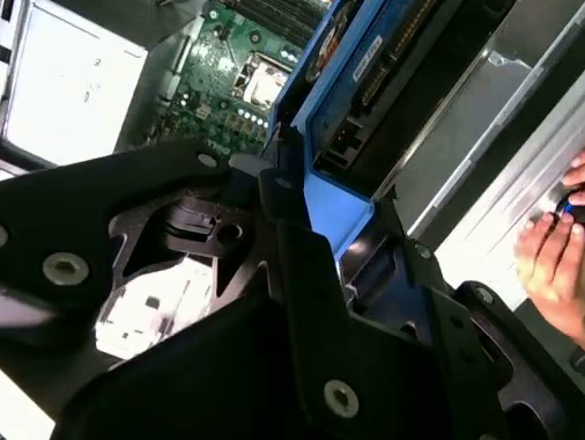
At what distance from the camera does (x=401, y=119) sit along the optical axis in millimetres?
132

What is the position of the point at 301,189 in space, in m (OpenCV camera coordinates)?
(0.002, -0.008, 0.115)

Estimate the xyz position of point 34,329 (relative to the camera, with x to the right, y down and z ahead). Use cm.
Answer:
(-3.6, 1.5, 6.4)

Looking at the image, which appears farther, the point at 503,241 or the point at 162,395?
the point at 503,241

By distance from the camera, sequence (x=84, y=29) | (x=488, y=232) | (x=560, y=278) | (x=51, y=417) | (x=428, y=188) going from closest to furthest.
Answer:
(x=51, y=417)
(x=84, y=29)
(x=428, y=188)
(x=560, y=278)
(x=488, y=232)

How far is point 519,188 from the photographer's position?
1.720ft

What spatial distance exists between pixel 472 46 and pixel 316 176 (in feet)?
0.18

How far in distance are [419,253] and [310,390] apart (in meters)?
0.07

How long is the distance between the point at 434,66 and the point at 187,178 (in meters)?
0.07

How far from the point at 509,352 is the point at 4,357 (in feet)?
0.33

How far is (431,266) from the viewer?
11.9cm

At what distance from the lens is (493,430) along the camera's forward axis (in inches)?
2.95

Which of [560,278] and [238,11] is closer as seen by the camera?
[238,11]

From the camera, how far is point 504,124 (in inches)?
12.22

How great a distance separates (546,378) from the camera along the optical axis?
0.10m

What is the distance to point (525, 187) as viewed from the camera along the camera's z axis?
20.60 inches

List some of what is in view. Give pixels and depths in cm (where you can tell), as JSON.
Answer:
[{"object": "green motherboard", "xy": [241, 80], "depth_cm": 44.9}, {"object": "blue carrier", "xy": [339, 57]}]

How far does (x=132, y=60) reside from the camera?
30.8 cm
